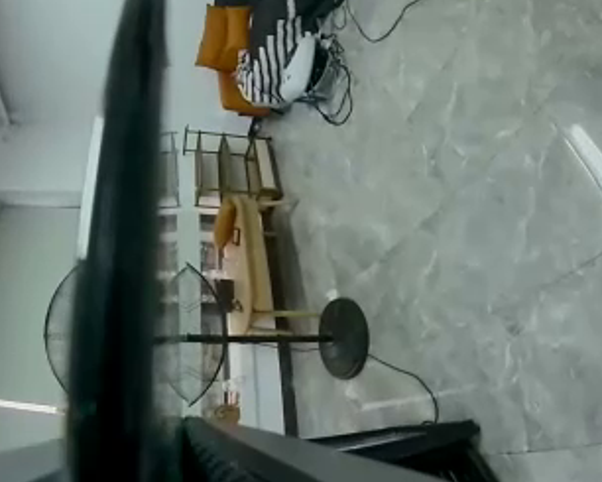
distance from camera to point (18, 124) (m): 2.1
distance from camera to point (298, 231) (m): 2.2
distance from camera to point (382, 294) (m): 1.4
distance from camera to point (14, 32) (m): 1.5
distance from camera to point (423, 152) (m): 1.2
